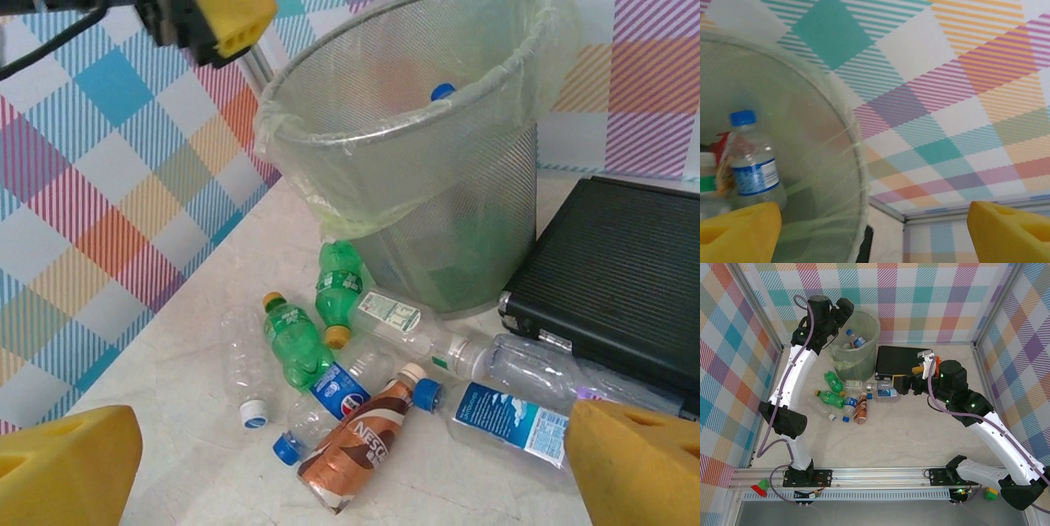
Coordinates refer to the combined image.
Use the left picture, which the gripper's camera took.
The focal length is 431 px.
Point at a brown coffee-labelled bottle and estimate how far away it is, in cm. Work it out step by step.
Pixel: (356, 449)
Endpoints: (315, 494), (424, 373)
Apparent size = √((424 - 315)² + (494 - 373)²) = 163 px
Real size ≈ 16.0 cm
Distance from the camera = focal length × real size / apparent size = 431 × 16.0 / 163 = 42.3 cm
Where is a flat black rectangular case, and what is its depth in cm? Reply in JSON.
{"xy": [624, 285], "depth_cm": 39.6}
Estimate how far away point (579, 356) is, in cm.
39.8
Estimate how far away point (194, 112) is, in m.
0.776
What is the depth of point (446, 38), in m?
0.480
